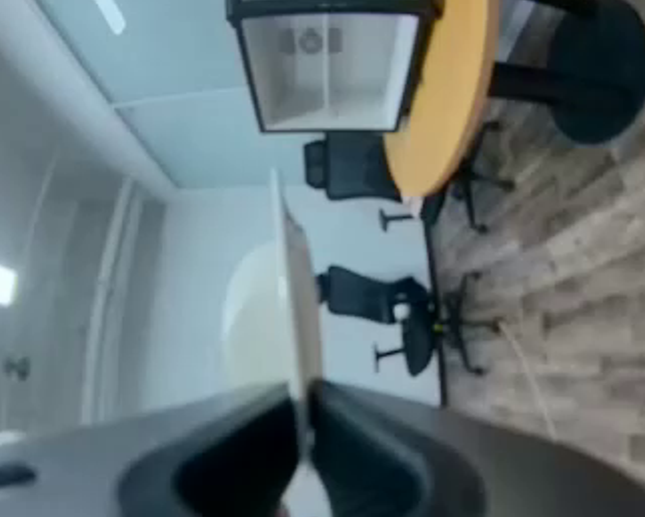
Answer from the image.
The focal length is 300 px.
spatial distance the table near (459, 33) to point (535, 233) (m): 1.1
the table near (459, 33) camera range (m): 0.5
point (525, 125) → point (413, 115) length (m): 0.9
